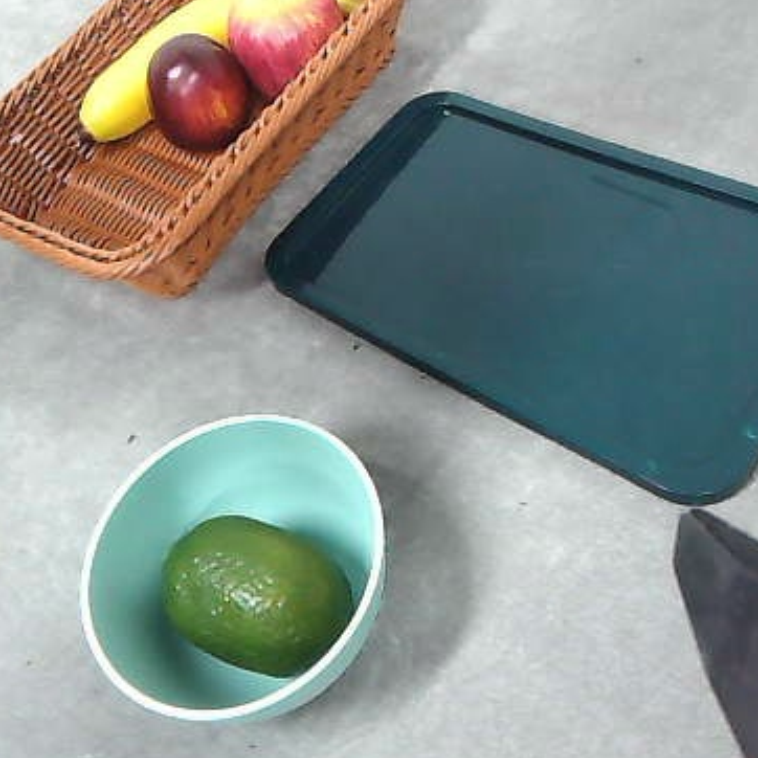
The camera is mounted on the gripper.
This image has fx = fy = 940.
Moving straight along its axis, the tool tip reaches the level of the bowl at (122, 625) after 7.4 inches.
Measured at the fingertips, my distance to the dark flat tray at (587, 285) is 13.7 inches.
Lining my fingers up with the bowl at (122, 625) takes a sideways move of 3.1 inches to the left.
From the hand camera's perspective, the bowl at (122, 625) is offset from the gripper centerline by 6.5 inches down.
